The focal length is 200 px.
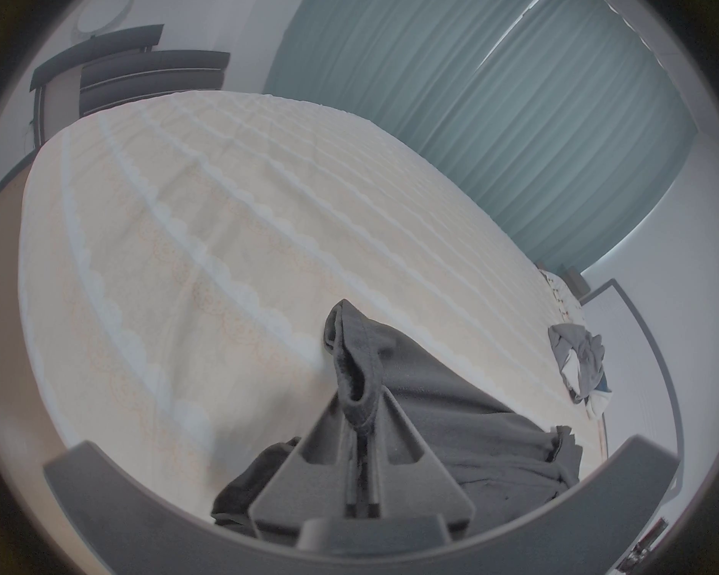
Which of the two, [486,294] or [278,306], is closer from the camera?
[278,306]

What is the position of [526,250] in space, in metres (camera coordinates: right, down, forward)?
(1.323, -0.293, 1.263)

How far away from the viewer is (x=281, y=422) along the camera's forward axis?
0.306 feet

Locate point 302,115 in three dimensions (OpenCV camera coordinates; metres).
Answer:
(-0.162, -0.487, 0.437)

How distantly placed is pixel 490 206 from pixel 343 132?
49.82 inches

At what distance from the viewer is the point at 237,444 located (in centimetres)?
7.5

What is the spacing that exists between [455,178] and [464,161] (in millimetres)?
138

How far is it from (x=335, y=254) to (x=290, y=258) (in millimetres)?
45

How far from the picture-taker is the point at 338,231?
210 millimetres

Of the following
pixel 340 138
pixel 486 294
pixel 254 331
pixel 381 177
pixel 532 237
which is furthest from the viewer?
pixel 532 237

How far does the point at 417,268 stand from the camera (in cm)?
24.6

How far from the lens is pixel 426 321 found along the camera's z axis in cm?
19.9

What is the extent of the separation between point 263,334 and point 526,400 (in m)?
0.355

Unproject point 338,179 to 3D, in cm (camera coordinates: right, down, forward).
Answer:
(-3.2, -16.5, 28.1)

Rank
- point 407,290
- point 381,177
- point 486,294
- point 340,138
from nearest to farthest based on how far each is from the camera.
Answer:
point 407,290, point 486,294, point 381,177, point 340,138

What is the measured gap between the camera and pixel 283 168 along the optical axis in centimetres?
23.0

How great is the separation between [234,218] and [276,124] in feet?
1.066

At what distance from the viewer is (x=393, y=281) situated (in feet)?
0.685

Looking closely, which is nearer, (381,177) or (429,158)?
(381,177)

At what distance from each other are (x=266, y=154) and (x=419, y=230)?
265mm

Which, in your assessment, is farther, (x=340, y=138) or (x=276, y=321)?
(x=340, y=138)

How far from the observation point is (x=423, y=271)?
249 mm

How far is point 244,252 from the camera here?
0.140 m
